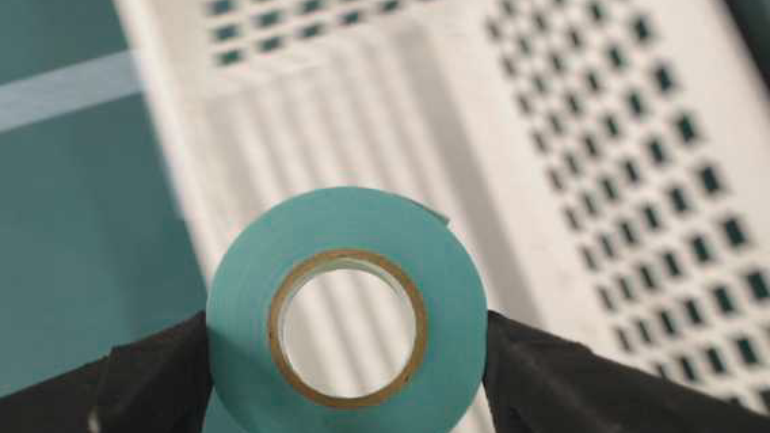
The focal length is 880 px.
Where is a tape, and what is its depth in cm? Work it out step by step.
Location: (326, 230)
Edge pixels: (208, 330), (485, 330)
Span in the image = 485 − 208 = 277 px
Physical span ≈ 4.7 cm
Depth = focal length × physical span ÷ span in the image = 880 × 4.7 ÷ 277 = 14.9 cm
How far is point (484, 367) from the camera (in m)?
0.149
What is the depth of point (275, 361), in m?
0.149
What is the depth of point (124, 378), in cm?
11.6
